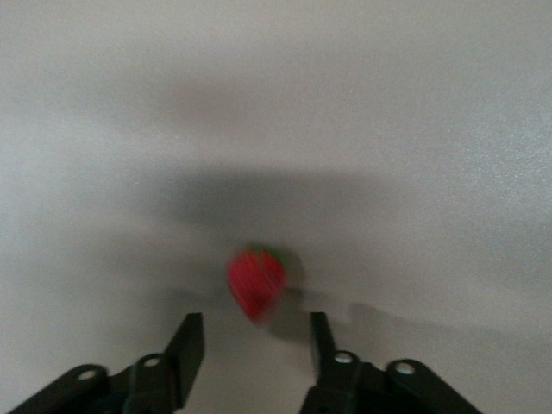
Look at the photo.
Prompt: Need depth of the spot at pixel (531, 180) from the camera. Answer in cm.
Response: 14.8 cm

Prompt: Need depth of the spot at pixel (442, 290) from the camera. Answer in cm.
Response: 16.4 cm

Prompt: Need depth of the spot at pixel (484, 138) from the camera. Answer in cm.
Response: 15.4 cm

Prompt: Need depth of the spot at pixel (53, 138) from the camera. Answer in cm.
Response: 23.7 cm

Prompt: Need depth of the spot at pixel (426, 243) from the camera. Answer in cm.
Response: 16.5 cm

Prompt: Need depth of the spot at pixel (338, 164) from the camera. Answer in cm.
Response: 17.6 cm

